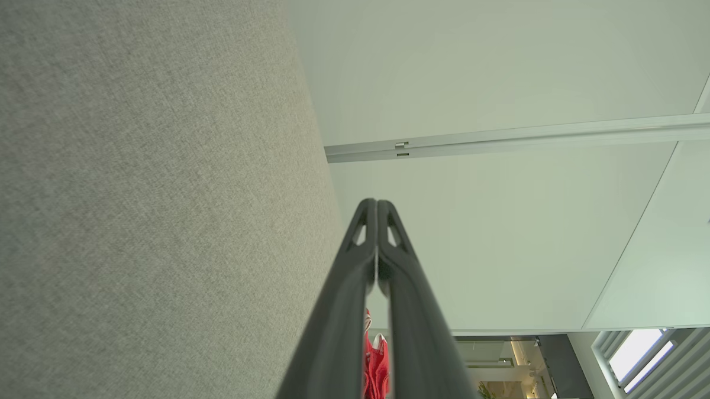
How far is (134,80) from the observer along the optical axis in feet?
0.421

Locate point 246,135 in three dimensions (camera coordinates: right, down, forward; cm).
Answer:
(-7.7, -4.6, 20.5)

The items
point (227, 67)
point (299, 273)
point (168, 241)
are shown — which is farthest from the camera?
point (299, 273)

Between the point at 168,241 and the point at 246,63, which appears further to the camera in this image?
the point at 246,63

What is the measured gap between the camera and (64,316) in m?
0.108

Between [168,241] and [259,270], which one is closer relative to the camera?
[168,241]

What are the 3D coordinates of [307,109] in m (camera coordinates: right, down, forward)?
(-0.051, -0.098, 0.312)

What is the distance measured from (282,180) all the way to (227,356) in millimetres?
138

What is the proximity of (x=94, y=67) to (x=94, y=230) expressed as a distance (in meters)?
0.067

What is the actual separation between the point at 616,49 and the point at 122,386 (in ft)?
2.582

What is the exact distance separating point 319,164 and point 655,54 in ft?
2.185

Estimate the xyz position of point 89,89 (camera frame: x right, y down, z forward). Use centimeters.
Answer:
(-10.6, -4.4, 11.1)

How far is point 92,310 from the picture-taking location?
0.383 ft

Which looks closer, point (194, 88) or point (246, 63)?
point (194, 88)

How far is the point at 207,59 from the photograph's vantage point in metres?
0.169

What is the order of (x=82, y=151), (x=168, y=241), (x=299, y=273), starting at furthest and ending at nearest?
(x=299, y=273) → (x=168, y=241) → (x=82, y=151)

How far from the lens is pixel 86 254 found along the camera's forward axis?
114 mm

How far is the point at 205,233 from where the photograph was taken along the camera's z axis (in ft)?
0.560

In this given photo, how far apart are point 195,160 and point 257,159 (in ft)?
0.189

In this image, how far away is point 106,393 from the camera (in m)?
0.123

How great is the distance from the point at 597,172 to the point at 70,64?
873 mm

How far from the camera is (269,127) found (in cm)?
23.4

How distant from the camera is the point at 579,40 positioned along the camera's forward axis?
49.7cm
